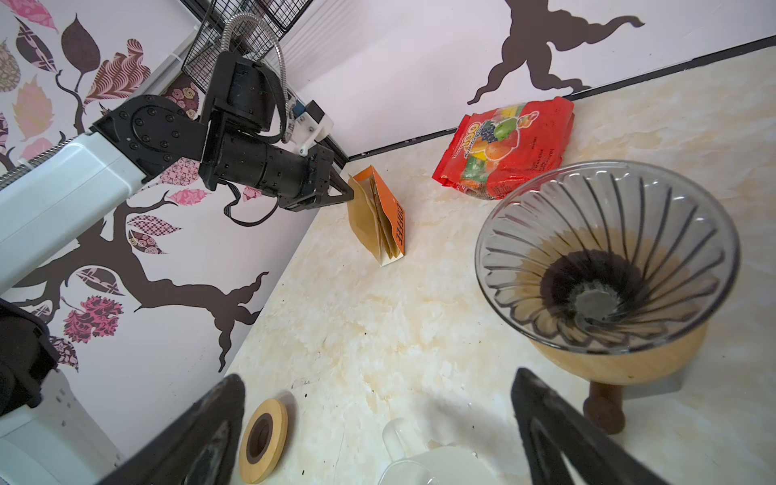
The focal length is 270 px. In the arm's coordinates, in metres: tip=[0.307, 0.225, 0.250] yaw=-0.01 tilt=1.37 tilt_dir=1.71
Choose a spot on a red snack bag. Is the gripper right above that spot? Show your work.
Red snack bag: at (510, 142)
Spot straight below the gripper: (551, 481)
Gap right in the image: about 0.117 m (measured parallel to the ground, though from here the point appears left of the landing spot)
Gap up in the image: about 0.330 m
Image right, in the arm's axes = (cos(yaw), sin(yaw)) = (cos(-0.01), sin(-0.01)) = (1.000, -0.010)
Image up, in the arm's axes = (-sin(yaw), cos(yaw)) = (0.010, 1.000)
Move = gap right * image right + gap up * image up = 0.117 * (1.000, -0.010) + 0.330 * (0.010, 1.000) = (0.120, 0.329) m
Goal = tip + move = (0.307, 0.225) + (0.120, 0.329) = (0.427, 0.554) m
Length of the move = sqrt(0.120^2 + 0.329^2) = 0.350 m
Lined up (within 0.02 m)? 0.350 >= 0.02, so no
